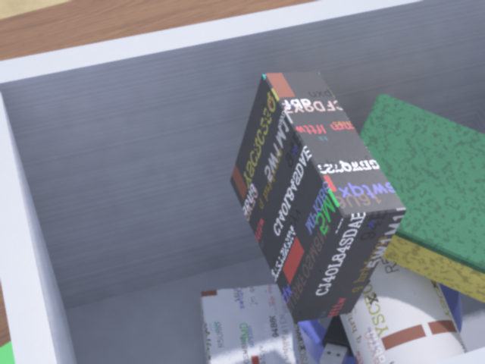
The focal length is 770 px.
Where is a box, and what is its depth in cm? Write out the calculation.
Location: (313, 196)
Edges: (262, 74), (362, 291)
Size in the image = √((362 - 262)² + (291 - 74)²) = 239 px
Physical size ≈ 10.6 cm
Depth = focal length × physical size / size in the image = 770 × 10.6 / 239 = 34.2 cm
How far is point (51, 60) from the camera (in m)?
0.344
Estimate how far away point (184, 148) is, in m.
0.413
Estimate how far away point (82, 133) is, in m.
0.377
